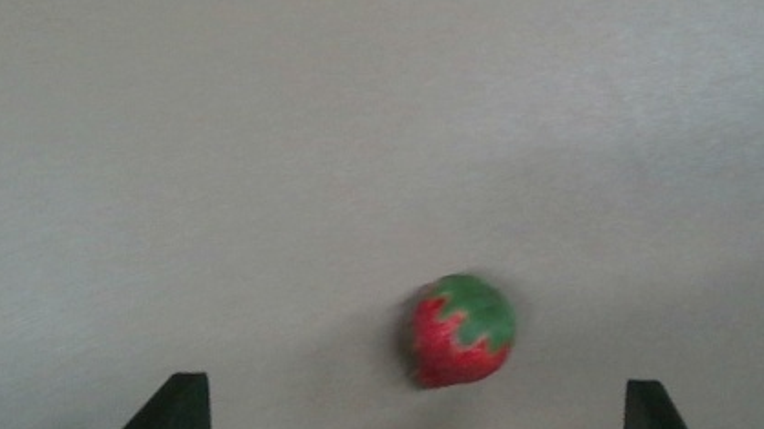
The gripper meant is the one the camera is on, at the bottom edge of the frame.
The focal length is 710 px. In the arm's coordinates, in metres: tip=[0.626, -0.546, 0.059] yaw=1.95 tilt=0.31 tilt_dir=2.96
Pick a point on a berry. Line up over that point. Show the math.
Berry: pixel (463, 329)
Going straight down, the gripper lands at: (399, 381)
Offset right in the picture ≈ 0.017 m
Offset up in the picture ≈ 0.017 m
Picture right, in the arm's axes = (cos(yaw), sin(yaw)) = (cos(1.95), sin(1.95)) = (-0.370, 0.929)
Picture up, in the arm's axes = (-sin(yaw), cos(yaw)) = (-0.929, -0.370)
Move = offset right × picture right + offset up × picture up = 0.017 × (-0.370, 0.929) + 0.017 × (-0.929, -0.370) = (-0.022, 0.010) m
New position = tip + move = (0.626, -0.546) + (-0.022, 0.010) = (0.604, -0.536) m
Distance to move = √((-0.022)² + 0.010²) = 0.024 m
Lined up already (within 0.02 m)? 0.024 ≥ 0.02, so no
